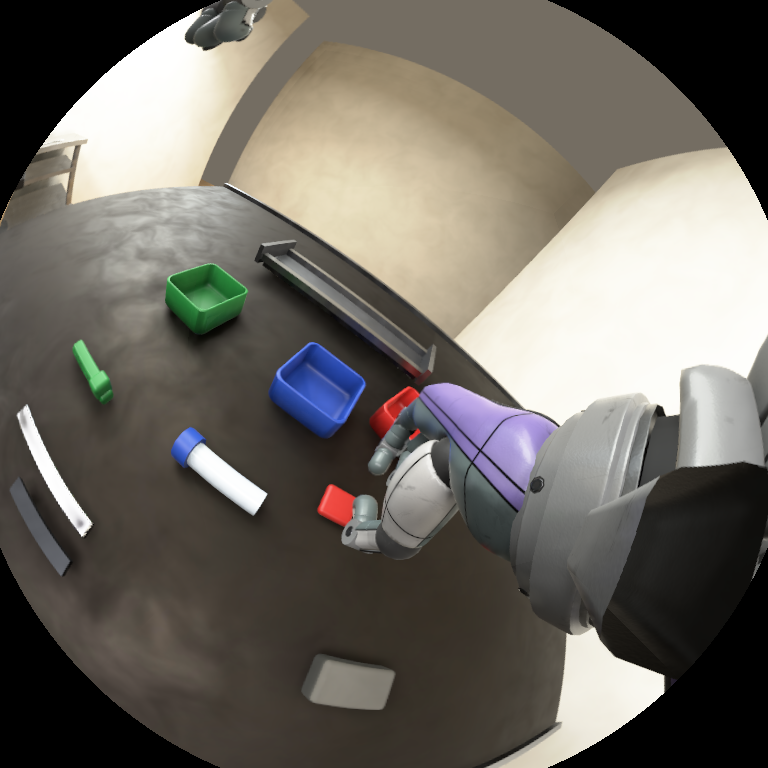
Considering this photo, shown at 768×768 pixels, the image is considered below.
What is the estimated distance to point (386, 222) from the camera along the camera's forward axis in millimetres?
2694

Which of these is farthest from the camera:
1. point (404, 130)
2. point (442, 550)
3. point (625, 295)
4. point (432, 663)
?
point (404, 130)

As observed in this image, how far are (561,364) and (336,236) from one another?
310.7 cm

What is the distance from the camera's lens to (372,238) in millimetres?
2847

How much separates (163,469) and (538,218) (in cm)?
351.9

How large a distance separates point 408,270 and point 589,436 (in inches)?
129.61

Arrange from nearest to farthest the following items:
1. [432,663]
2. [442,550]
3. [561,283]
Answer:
[432,663]
[442,550]
[561,283]

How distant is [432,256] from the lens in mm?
2804

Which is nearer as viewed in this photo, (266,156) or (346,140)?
(346,140)

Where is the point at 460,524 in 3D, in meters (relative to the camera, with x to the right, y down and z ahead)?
(0.092, 0.168, 0.259)

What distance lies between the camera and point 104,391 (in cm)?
10.5

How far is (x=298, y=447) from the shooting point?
20.9 centimetres

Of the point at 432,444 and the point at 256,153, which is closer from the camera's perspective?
the point at 432,444

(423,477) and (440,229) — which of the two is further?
(440,229)

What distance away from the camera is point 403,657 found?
0.119 m

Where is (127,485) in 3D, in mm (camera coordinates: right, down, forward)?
(-174, 69, 96)

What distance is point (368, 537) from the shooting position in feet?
0.359

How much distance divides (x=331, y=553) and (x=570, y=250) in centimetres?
211.1

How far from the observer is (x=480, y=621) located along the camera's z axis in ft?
0.572

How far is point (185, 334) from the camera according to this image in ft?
0.643

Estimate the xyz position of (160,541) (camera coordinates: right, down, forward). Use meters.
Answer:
(-0.144, 0.101, 0.093)

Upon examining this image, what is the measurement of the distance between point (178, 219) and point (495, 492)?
1.900 ft

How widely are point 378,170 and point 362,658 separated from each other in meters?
3.602
